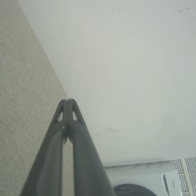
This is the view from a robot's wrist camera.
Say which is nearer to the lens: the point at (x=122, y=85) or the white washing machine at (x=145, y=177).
the point at (x=122, y=85)
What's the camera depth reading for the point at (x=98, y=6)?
~49.4 centimeters
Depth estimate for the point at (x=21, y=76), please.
~22.3 centimeters
